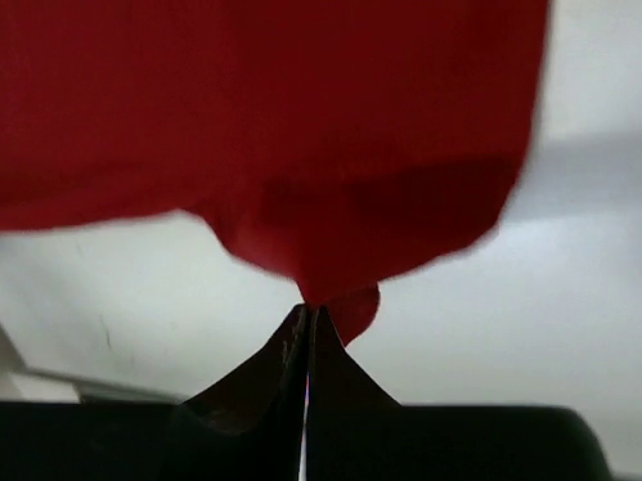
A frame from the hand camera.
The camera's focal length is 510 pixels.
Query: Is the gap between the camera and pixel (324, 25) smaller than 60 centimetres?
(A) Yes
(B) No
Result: A
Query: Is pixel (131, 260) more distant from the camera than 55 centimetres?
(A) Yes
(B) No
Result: B
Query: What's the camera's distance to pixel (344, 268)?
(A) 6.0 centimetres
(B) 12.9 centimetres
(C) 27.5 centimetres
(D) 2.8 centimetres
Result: C
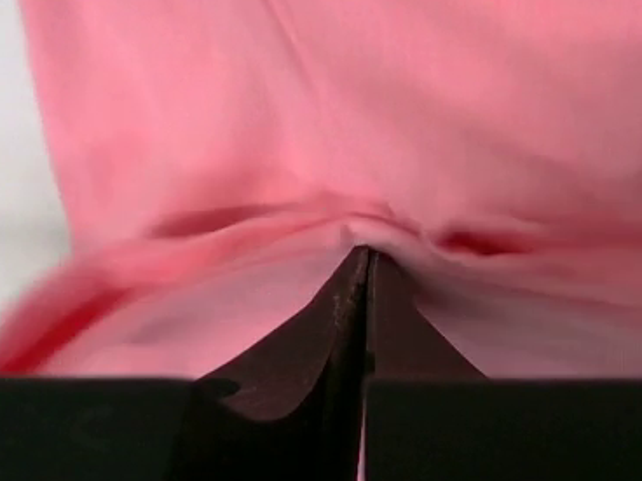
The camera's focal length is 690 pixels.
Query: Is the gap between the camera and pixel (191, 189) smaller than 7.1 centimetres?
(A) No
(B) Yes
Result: A
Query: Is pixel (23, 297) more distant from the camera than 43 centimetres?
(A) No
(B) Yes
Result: A
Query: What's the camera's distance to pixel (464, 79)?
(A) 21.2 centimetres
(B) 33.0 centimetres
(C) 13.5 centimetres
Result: C
